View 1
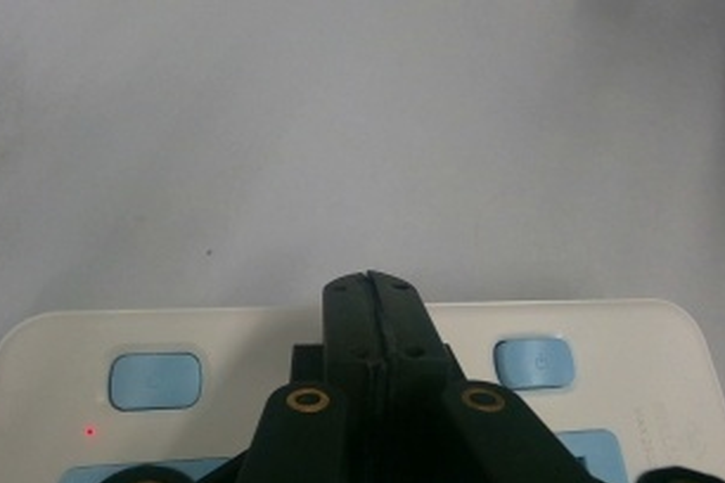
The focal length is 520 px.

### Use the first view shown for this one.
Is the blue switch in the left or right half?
right

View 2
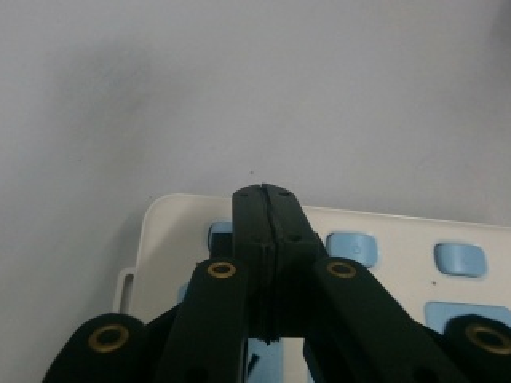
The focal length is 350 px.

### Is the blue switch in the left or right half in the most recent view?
right

